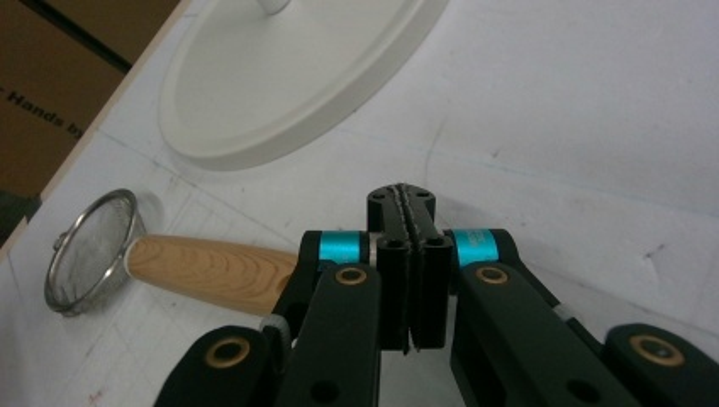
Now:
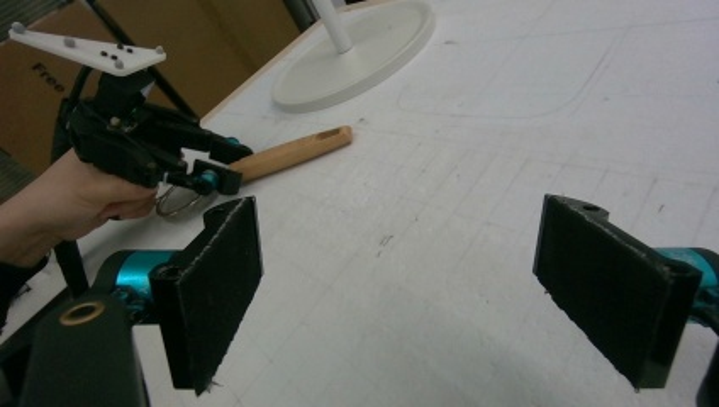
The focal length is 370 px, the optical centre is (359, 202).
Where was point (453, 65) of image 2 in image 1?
[570, 61]
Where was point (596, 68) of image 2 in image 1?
out of view
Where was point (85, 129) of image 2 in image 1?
out of view
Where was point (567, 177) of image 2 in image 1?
out of view
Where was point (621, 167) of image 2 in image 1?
out of view
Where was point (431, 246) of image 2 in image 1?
out of view
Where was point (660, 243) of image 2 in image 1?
out of view
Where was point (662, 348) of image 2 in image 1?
on the gripper
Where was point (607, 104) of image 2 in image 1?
out of view
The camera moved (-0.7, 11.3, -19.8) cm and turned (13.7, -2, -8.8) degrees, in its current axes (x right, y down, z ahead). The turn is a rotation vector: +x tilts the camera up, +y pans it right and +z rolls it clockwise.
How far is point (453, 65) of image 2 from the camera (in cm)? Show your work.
Same point in image 1: (570, 61)
Lens distortion: small
With the camera's turn undone = (570, 61) rotated by (-13.7, 2, 8.8) degrees = (588, 186)
Parallax in x = 588 - 453 = 135 px
Pixels from centre = 588 - 359 = 229 px
Depth = (focal length * move right - pixels from centre * move ahead) / parallax = (370 * (-0.7) - 229 * (-19.8)) / 135 = (-259 - (-4534.2)) / 135 = 4275.2 / 135 = 31.7 cm
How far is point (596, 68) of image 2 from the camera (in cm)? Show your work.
Same point in image 1: out of view, so can't triangulate
Depth ≈ 22.9 cm
